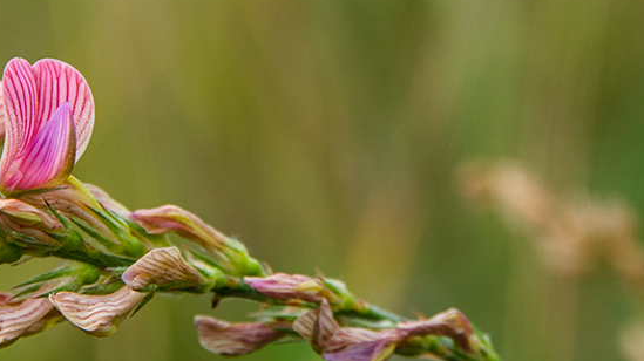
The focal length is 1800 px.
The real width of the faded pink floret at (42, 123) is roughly 7 mm.
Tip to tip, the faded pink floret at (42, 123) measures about 11 mm.
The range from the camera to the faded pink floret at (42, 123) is 152 mm.
